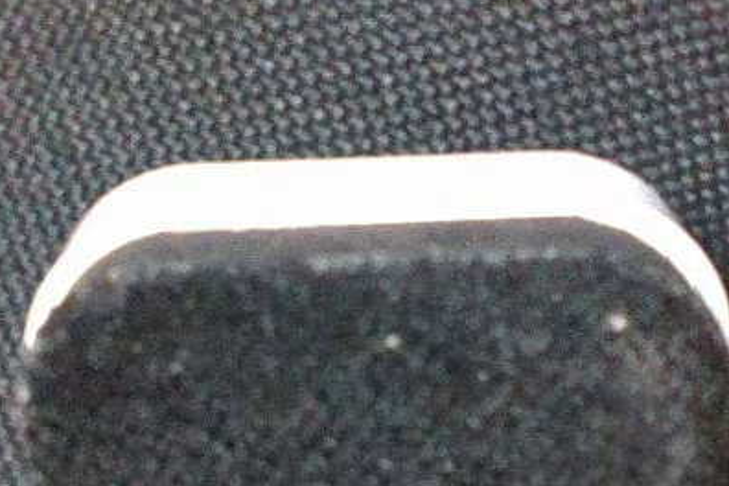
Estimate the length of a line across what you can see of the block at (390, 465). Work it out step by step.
Real size ≈ 5.5 cm
Opposite edges: (34, 465), (726, 465)
Size in pixels = 726 - 34 = 692 px
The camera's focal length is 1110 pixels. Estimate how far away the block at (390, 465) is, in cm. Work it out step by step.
Distance = focal length * real size / size in pixels = 1110 * 5.5 / 692 = 8.8 cm
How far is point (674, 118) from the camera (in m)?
0.111
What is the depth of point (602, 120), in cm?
11.1
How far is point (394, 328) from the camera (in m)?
0.083
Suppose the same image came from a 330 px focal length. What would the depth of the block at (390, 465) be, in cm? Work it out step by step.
Distance = focal length * real size / size in pixels = 330 * 5.5 / 692 = 2.6 cm
